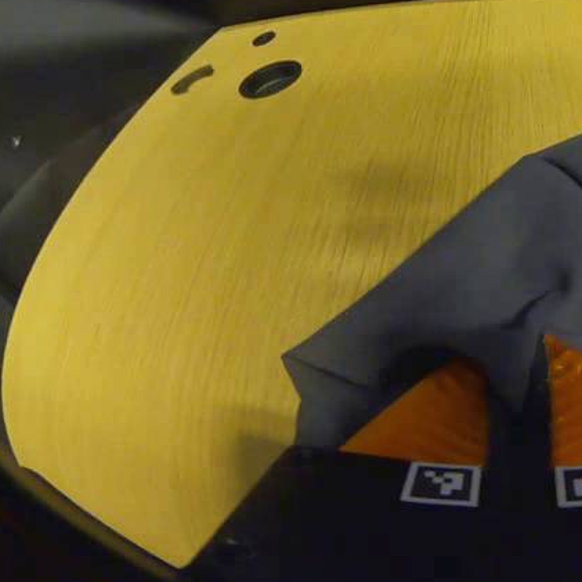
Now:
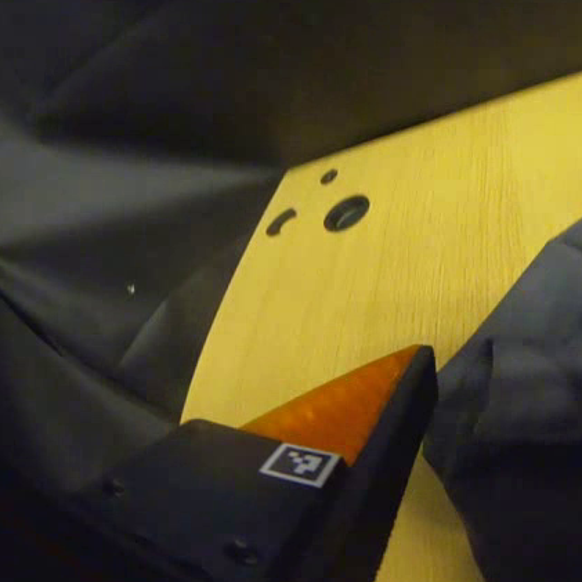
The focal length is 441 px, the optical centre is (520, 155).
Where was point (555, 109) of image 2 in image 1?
[554, 20]
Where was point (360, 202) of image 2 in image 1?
[290, 70]
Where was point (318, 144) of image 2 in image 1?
[266, 4]
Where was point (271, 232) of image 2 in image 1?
[177, 90]
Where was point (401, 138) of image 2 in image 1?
[362, 17]
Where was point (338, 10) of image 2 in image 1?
out of view
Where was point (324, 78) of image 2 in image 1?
out of view
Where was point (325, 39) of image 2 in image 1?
out of view
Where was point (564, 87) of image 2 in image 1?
[569, 3]
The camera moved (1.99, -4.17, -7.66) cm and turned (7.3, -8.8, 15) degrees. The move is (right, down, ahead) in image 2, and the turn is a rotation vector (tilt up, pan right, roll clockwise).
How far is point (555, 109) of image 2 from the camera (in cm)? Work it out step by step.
Same point in image 1: (554, 20)
Lens distortion: too large to triangulate
Estimated depth ≈ 44.1 cm
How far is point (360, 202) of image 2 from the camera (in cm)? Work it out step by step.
Same point in image 1: (290, 70)
Lens distortion: too large to triangulate
Estimated depth ≈ 41.9 cm
